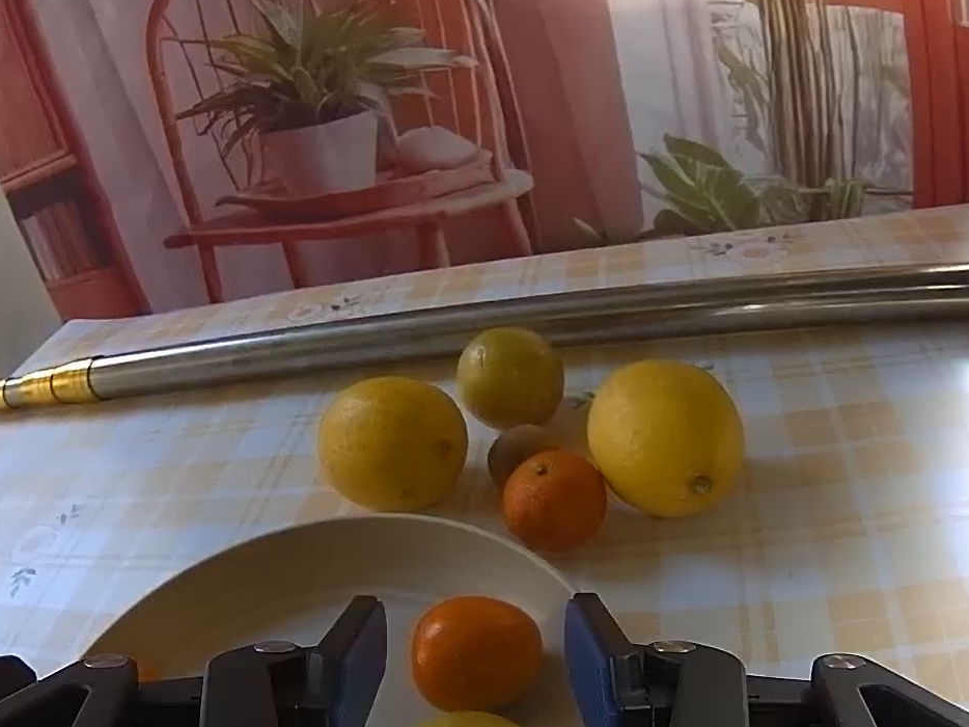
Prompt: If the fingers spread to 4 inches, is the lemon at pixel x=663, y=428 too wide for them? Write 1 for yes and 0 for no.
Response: 0

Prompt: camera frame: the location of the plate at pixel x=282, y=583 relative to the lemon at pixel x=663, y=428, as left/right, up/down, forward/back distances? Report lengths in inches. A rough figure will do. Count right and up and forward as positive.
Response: (-5, -2, 1)

